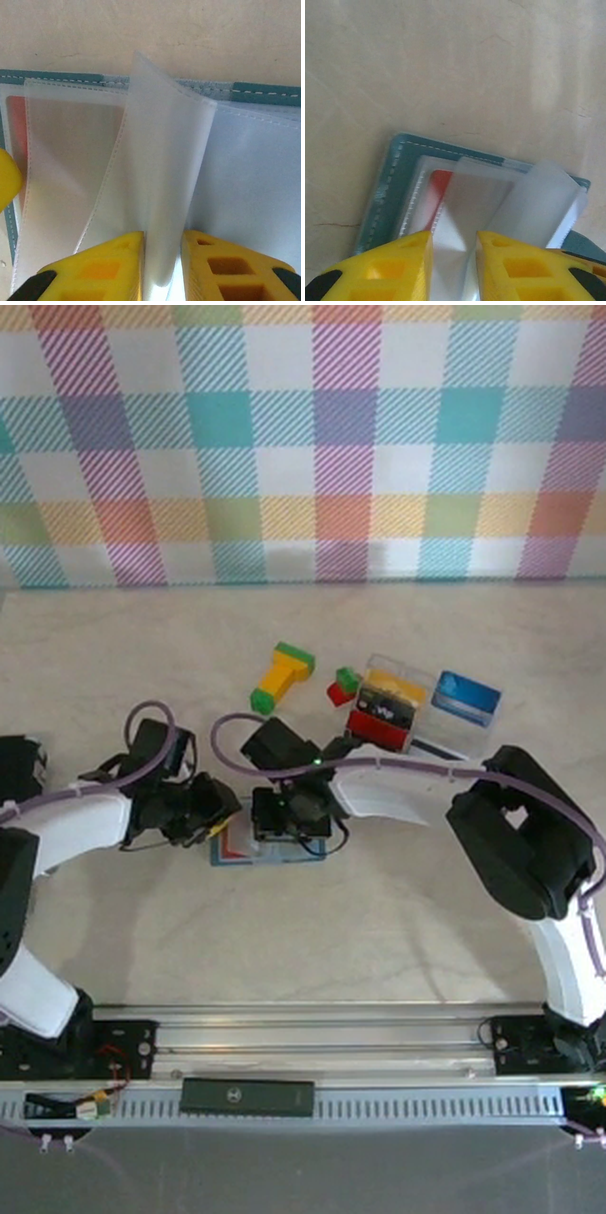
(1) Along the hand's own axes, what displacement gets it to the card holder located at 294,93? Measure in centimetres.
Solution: right: 3.7; up: 5.6; forward: 0.3
